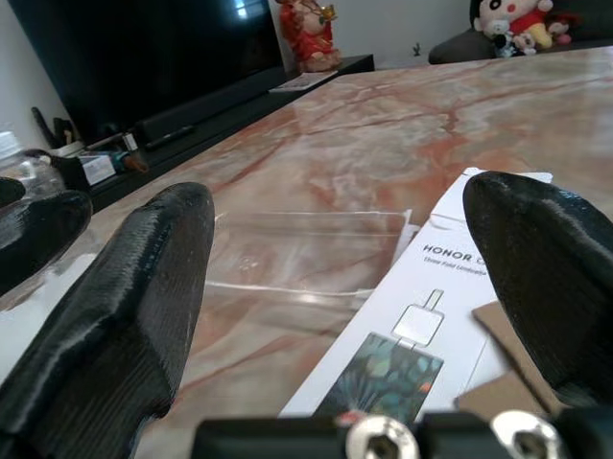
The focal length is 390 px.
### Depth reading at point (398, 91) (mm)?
Its depth is about 654 millimeters.

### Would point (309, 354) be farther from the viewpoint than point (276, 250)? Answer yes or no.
No.

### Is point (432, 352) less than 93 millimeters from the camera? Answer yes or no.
No.

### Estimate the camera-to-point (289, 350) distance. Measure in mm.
I'd estimate 230 millimeters.

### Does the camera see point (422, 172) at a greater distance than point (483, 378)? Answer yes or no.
Yes.

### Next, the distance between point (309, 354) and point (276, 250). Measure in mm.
Around 114 millimeters, point to point.

